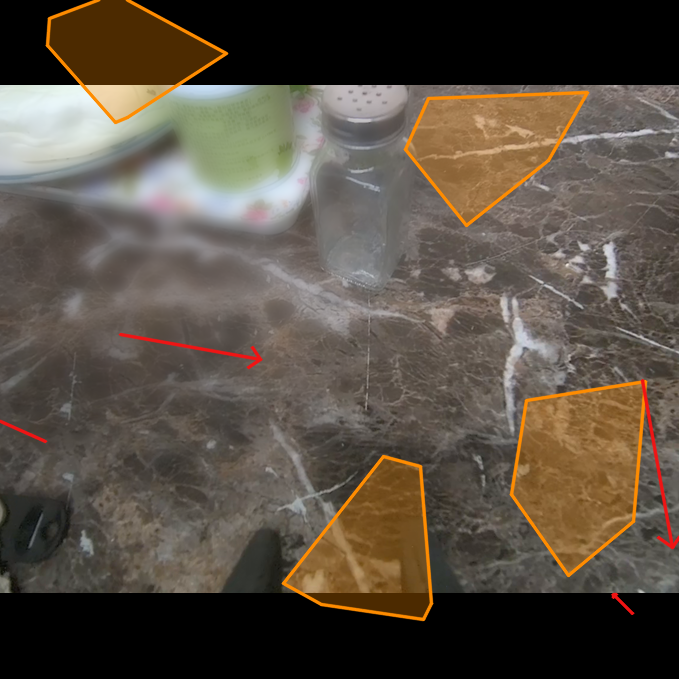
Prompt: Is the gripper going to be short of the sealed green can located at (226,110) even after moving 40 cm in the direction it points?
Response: no

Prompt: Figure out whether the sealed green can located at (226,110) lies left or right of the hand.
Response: left

